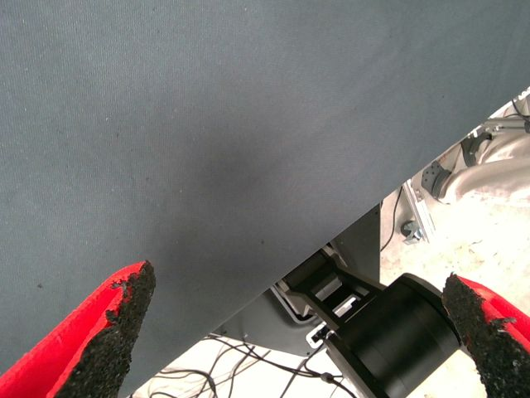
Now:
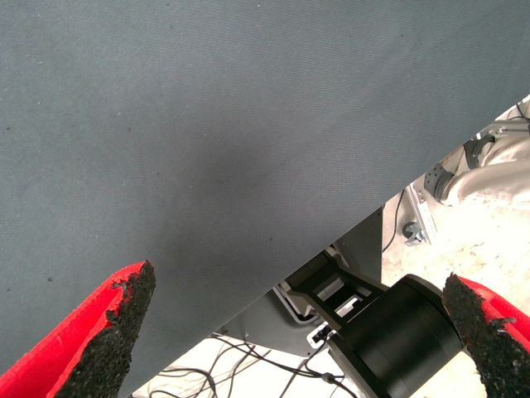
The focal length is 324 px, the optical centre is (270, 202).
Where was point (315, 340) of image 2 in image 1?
[315, 340]
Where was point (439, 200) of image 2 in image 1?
[437, 198]
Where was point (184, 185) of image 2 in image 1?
[174, 189]
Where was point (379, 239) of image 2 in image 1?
[377, 238]
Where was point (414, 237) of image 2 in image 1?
[412, 235]
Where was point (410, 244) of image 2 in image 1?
[408, 242]
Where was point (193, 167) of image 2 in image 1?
[182, 172]
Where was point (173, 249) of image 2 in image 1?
[164, 254]
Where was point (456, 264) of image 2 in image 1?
[455, 261]
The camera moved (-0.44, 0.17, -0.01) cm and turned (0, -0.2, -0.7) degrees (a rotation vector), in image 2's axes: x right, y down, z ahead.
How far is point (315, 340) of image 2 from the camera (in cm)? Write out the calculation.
Match in image 1: (315, 340)
Lens distortion: small
Without the rotation = (315, 340) rotated by (0, 0.2, 0.7) degrees = (314, 341)
Parallax in x = 314 - 315 = -1 px, too small to triangulate
Depth by eye ≈ 89.8 cm
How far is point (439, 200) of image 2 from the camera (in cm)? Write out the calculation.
Match in image 1: (437, 198)
Lens distortion: small
Without the rotation = (437, 198) rotated by (0, 0.2, 0.7) degrees = (438, 200)
Parallax in x = 438 - 439 = -1 px, too small to triangulate
Depth by eye ≈ 124.4 cm
